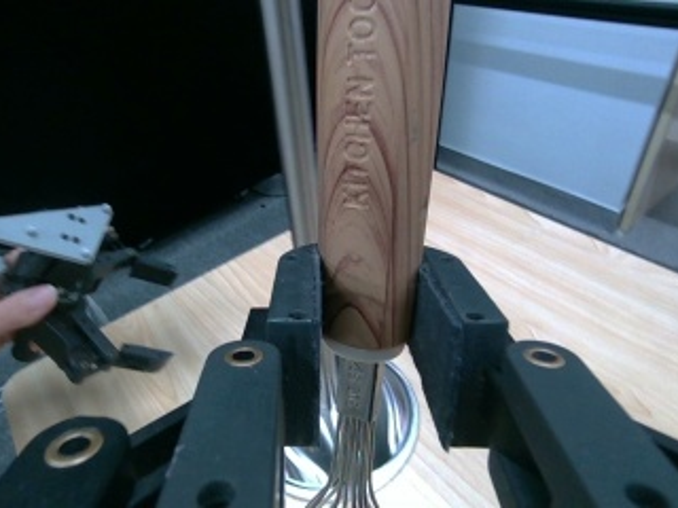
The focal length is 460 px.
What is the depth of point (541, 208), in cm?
156.3
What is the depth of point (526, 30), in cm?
139.0
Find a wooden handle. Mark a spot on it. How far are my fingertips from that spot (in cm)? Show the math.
Where the fingertips would meet: pixel (361, 280), depth ~ 11.2 cm
Wooden handle: pixel (380, 37), depth ~ 7.9 cm
Ahead = object depth - fingertip depth = 7.9 - 11.2 = -3.3 cm
Right of the fingertips ~ 0.1 cm
Down from the fingertips ~ -4.4 cm
Total distance = sqrt(ahead**2 + right**2 + down**2) = sqrt((-3.3)**2 + 0.1**2 + (-4.4)**2) = 5.5 cm
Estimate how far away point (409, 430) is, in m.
0.36
